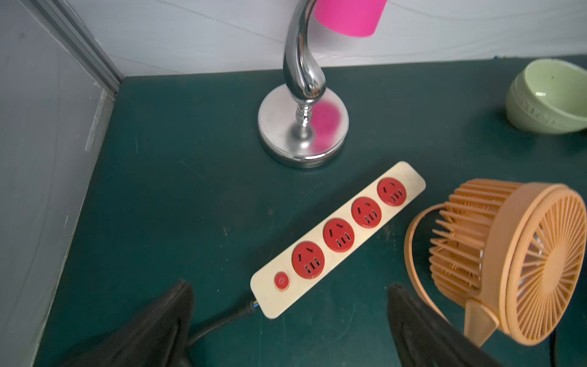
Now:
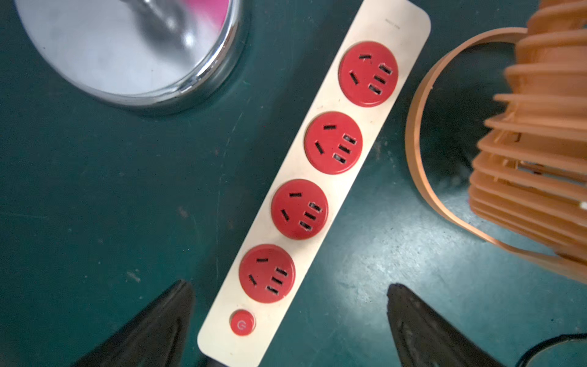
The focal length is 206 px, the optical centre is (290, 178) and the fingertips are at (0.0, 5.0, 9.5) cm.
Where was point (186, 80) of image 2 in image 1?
[298, 156]
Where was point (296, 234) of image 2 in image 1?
[332, 246]
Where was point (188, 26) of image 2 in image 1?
[310, 140]
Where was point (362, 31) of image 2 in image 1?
[393, 174]
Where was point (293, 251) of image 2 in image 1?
[327, 255]
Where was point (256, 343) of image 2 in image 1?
[284, 298]
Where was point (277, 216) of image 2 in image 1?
[326, 231]
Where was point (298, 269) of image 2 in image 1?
[325, 266]
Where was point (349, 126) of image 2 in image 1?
[376, 208]
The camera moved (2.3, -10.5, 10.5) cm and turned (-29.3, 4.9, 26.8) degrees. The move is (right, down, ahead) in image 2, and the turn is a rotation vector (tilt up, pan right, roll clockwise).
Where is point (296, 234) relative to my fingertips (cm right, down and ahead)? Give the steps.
Match in image 1: (332, 246)
Lens distortion: small
Without the rotation = (332, 246) rotated by (29.3, -4.9, -26.8) degrees = (315, 120)
Shift in y = 120 - 234 = -114 px
Pixels from centre = 120 - 178 = -58 px
Depth = (focal length * move down - pixels from centre * move ahead) / shift = (206 * (-10.5) - (-58) * 10.5) / (-114) = (-2163 - (-609)) / (-114) = -1554 / (-114) = 13.6 cm
Right of the camera ~ 0.4 cm
Down from the camera ~ 3.5 cm
From the fingertips = (right, down, depth) - fingertips = (0.4, 3.5, 13.6) - (0.0, 5.0, 9.5) = (0.4, -1.5, 4.1) cm
Would closing now pinch that exact spot? no
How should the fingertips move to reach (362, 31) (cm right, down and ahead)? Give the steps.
Match in image 1: (393, 174)
Lens distortion: small, but non-square pixels can throw off triangulation
Estimated depth ~ 12.5 cm
Right of the camera ~ 4.4 cm
Down from the camera ~ -8.3 cm
From the fingertips = (right, down, depth) - fingertips = (4.4, -8.3, 12.5) - (0.0, 5.0, 9.5) = (4.4, -13.3, 3.0) cm
Would closing now pinch that exact spot? no
